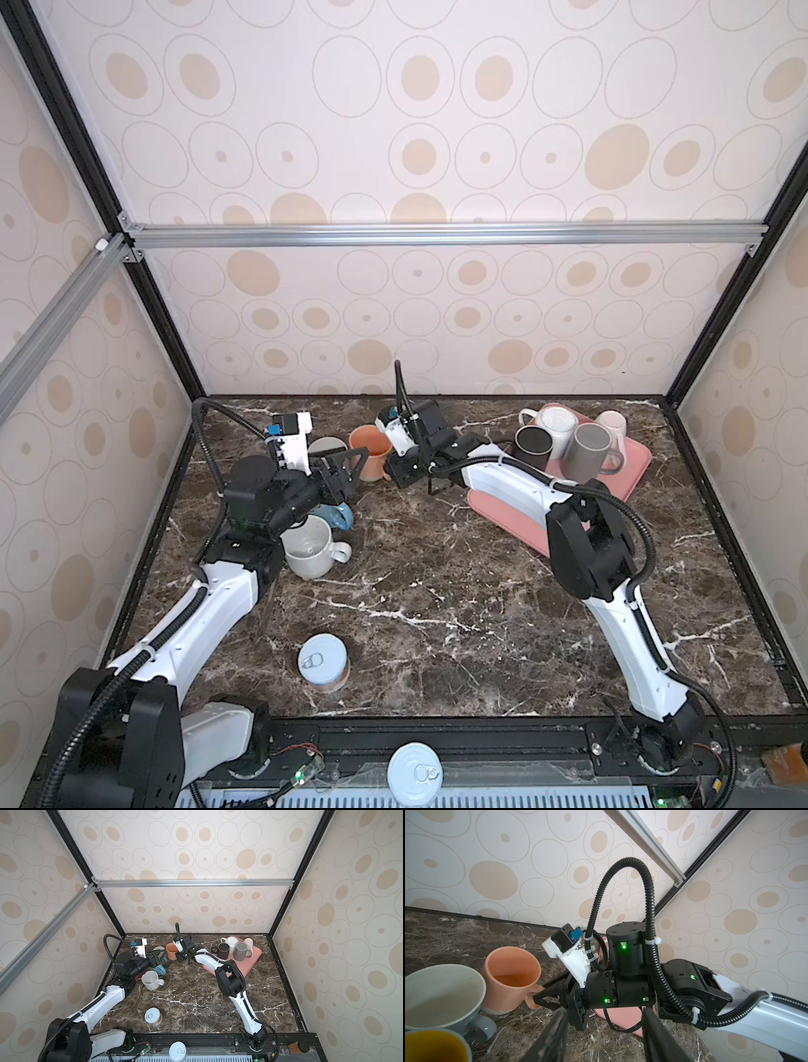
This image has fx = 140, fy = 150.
greater camera distance (the surface at 522,899, the surface at 562,1007): The surface at 522,899.
measured depth of the surface at 684,876: 73.1 centimeters.
measured depth of the surface at 701,950: 70.4 centimeters.
the surface at 568,980 camera depth: 23.1 centimeters.
estimated 3D distance, the surface at 672,869 to the surface at 562,1007: 69.4 centimeters.
the surface at 701,950 to the surface at 684,876 straight line: 36.2 centimeters.
